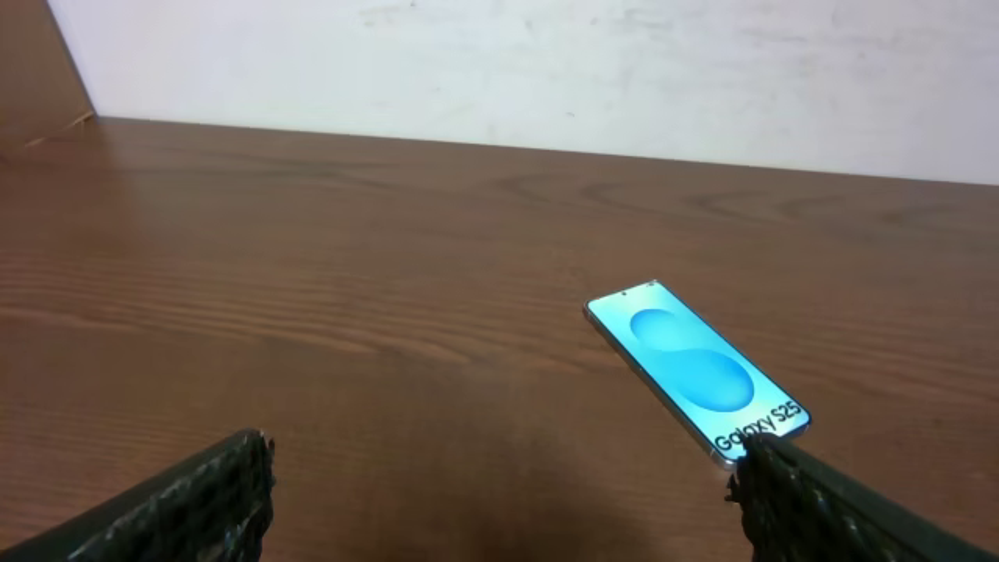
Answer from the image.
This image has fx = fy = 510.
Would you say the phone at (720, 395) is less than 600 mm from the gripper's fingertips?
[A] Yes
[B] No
[A] Yes
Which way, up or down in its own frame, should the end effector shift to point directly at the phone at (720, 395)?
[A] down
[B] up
[A] down
